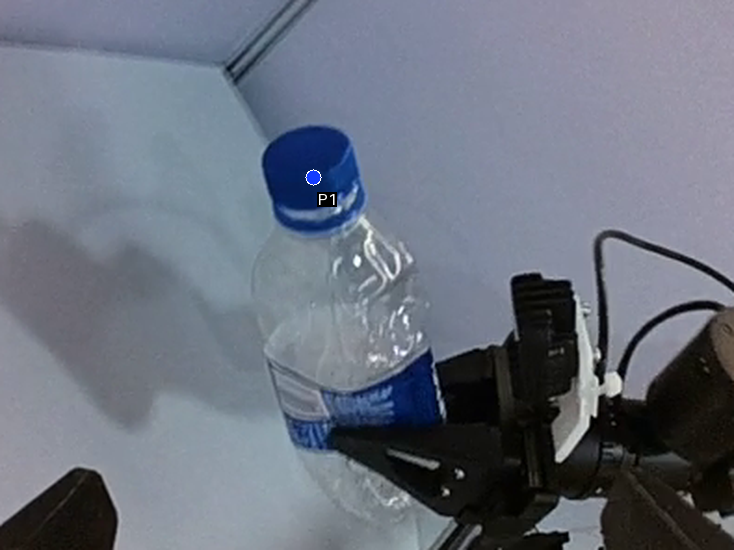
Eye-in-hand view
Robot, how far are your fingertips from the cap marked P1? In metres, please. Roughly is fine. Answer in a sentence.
Measured at the fingertips, my distance to the cap marked P1 is 0.12 m.
